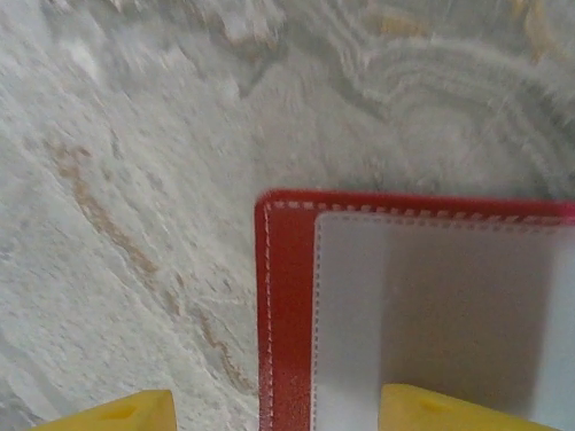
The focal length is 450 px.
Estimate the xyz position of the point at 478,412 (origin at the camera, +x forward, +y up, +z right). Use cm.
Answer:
(7.6, -3.4, 3.3)

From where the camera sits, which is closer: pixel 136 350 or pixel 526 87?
pixel 526 87

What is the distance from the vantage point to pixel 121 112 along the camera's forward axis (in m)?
0.148

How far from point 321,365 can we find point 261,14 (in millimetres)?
89

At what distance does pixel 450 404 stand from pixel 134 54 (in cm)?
13.0

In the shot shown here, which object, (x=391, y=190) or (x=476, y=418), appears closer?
(x=476, y=418)

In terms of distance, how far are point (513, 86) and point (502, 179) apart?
1.8 cm

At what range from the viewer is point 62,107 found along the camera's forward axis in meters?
0.163

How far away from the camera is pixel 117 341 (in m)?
0.168

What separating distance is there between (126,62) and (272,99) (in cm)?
5.7

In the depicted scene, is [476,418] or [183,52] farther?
[183,52]

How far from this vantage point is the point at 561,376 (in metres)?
0.086

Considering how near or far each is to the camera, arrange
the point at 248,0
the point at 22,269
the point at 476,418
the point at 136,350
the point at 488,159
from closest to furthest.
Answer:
the point at 476,418, the point at 488,159, the point at 248,0, the point at 136,350, the point at 22,269

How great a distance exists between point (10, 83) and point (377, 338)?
0.172 meters

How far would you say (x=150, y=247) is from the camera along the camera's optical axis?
0.493 feet

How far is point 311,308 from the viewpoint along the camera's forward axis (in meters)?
0.102

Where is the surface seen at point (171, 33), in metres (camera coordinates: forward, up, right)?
(0.132, 0.053, -0.034)

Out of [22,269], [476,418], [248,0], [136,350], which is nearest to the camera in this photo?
[476,418]

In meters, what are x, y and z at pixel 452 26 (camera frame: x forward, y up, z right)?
(0.094, 0.039, 0.034)

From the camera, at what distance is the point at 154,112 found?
0.460ft

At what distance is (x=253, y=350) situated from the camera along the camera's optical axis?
0.438 ft

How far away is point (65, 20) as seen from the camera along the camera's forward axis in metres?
0.155
